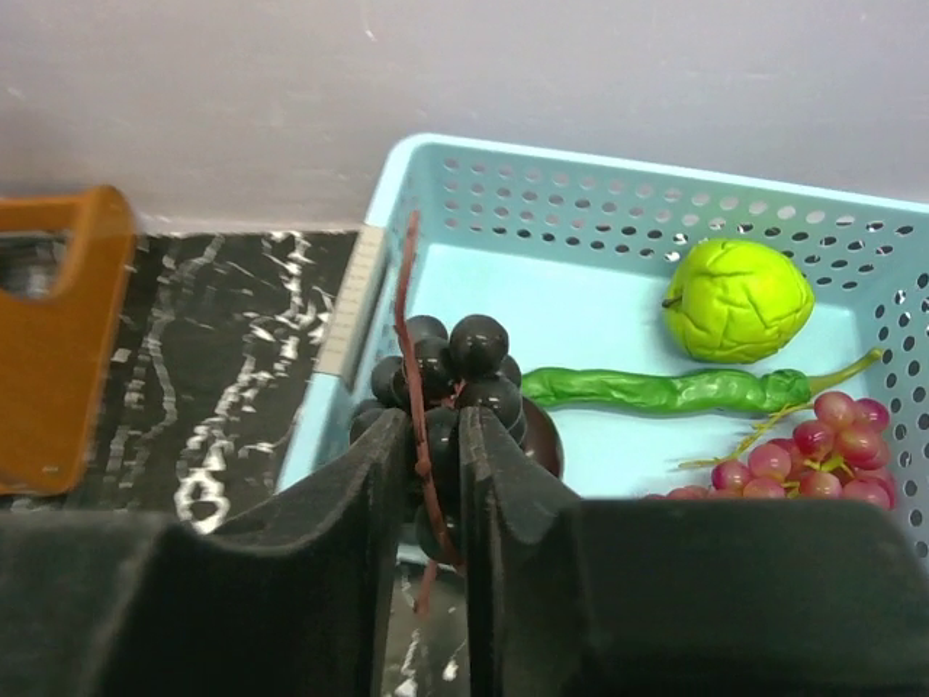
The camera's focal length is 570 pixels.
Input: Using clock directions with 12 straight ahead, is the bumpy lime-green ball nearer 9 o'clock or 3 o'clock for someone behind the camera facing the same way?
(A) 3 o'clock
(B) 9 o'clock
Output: A
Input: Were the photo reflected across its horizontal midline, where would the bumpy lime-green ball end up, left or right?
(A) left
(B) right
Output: B
